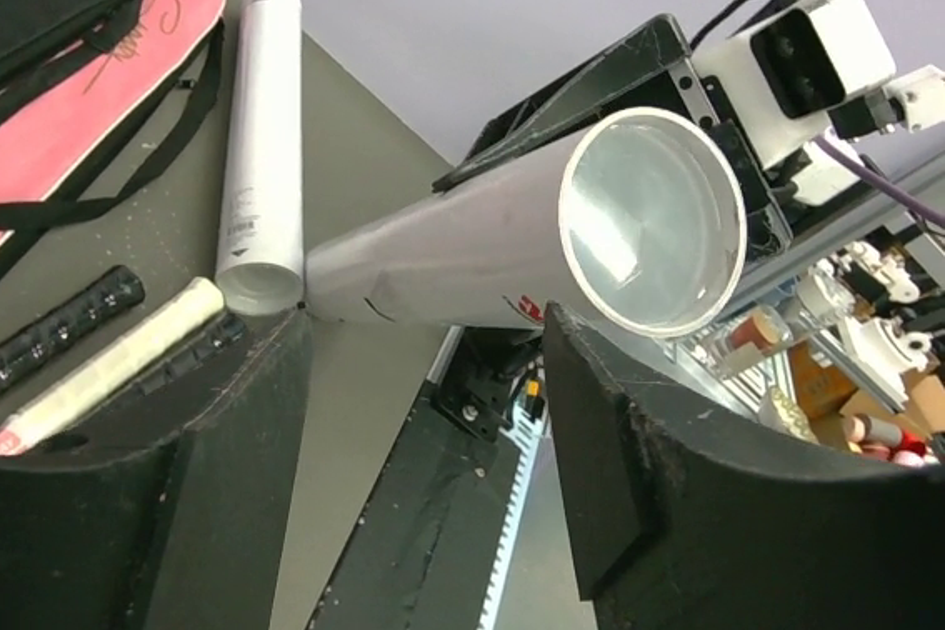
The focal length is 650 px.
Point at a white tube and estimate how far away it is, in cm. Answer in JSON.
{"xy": [262, 227], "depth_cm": 48.6}
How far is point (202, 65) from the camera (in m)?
0.641
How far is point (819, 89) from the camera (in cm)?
25.2
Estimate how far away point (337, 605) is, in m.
0.413
